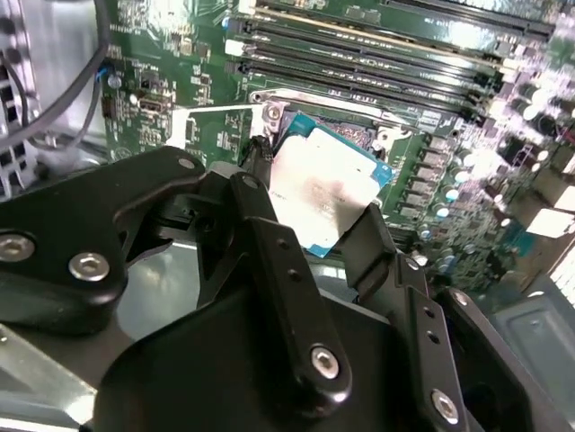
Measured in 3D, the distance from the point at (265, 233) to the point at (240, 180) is 3.0 cm.
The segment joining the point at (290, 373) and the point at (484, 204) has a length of 23.6 cm.
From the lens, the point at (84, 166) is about 27.2 cm away.
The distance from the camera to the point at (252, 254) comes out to 8.6 cm.
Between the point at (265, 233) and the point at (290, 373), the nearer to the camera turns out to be the point at (290, 373).
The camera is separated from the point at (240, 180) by 11.3 cm.
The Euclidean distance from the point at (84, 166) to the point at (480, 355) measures 28.2 cm.
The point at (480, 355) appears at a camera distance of 10.0 cm.
